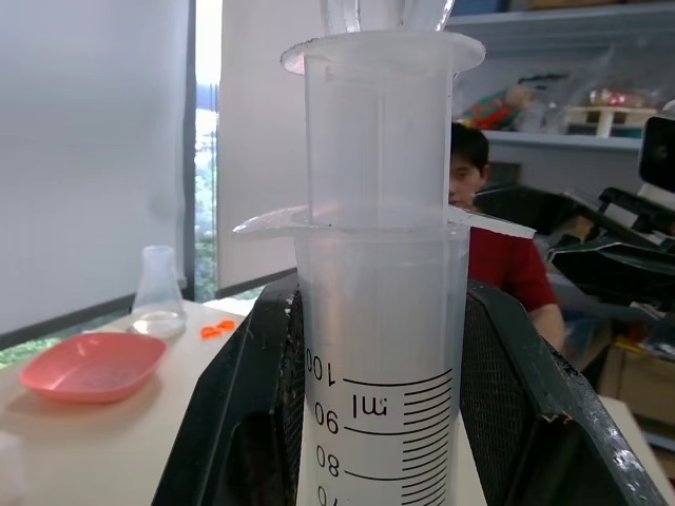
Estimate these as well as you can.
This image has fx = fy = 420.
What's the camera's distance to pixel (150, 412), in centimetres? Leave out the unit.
47.7

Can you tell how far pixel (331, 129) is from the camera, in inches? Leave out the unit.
3.1

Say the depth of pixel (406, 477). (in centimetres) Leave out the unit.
8.2

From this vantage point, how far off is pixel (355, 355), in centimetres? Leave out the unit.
8.0

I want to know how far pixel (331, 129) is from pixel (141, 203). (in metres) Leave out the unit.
0.896

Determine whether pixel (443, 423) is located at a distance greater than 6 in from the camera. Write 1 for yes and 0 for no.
0

